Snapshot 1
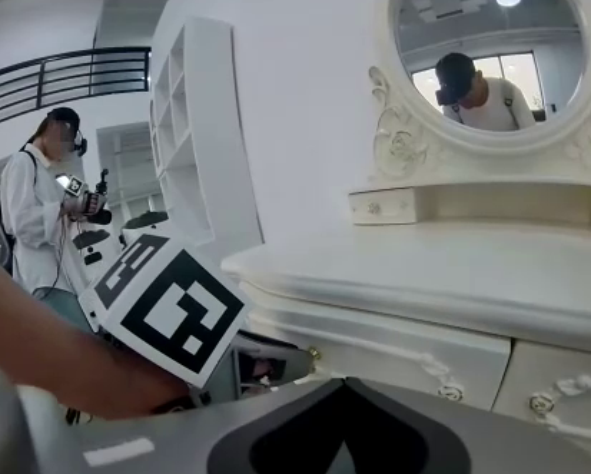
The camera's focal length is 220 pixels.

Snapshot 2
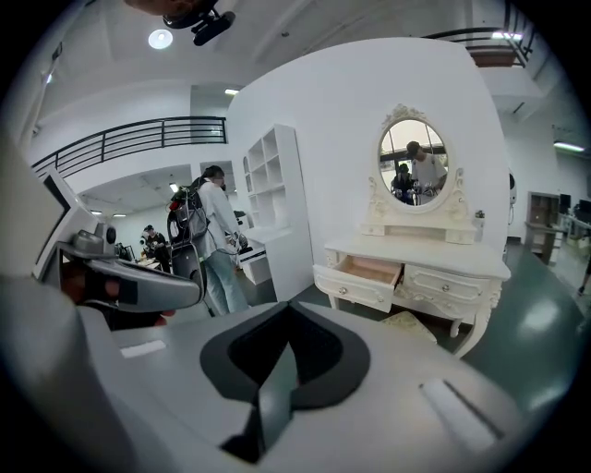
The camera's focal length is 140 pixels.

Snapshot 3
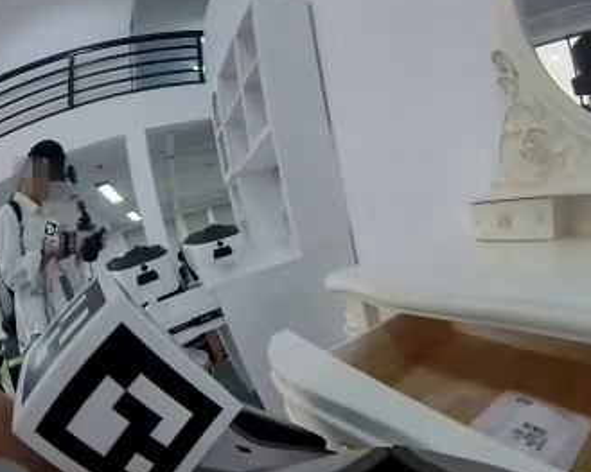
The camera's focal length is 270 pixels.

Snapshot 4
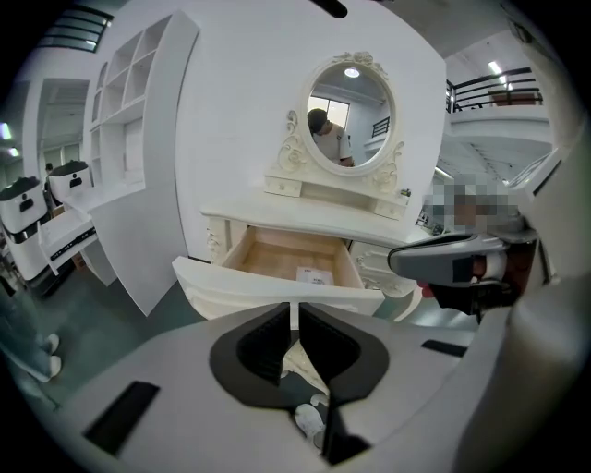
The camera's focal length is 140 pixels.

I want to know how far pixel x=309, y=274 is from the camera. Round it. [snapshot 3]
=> Approximately 1.09 metres.
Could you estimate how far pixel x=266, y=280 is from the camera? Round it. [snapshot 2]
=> 1.96 metres, roughly.
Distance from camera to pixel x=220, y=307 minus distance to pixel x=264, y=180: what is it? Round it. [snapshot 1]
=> Estimated -0.89 metres.
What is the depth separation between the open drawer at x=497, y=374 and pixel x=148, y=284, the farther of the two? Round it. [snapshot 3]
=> 1.86 metres.
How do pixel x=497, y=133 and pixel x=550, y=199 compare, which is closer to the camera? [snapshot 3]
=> Pixel x=550, y=199 is nearer the lens.
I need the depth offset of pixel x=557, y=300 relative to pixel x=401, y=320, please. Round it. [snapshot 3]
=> Close to -0.21 metres.
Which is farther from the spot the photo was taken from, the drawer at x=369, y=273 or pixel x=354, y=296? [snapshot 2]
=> That's the drawer at x=369, y=273.
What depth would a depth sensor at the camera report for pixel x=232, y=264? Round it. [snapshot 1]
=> Depth: 0.42 metres.
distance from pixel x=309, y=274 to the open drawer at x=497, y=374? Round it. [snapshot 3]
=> 0.87 metres
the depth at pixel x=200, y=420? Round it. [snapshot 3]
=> 0.10 metres or so.
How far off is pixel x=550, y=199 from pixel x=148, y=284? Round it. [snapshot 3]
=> Somewhere around 2.37 metres.
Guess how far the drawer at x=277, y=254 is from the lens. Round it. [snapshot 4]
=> It's 0.45 metres away.
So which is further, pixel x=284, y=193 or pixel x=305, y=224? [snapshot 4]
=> The farther one is pixel x=284, y=193.
